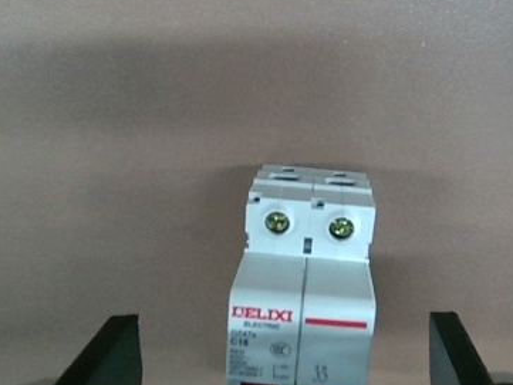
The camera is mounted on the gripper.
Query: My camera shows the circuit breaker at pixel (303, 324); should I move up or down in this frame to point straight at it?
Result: up
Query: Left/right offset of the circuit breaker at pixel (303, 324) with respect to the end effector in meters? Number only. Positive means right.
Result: 0.006
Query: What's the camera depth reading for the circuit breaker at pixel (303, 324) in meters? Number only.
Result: 0.138
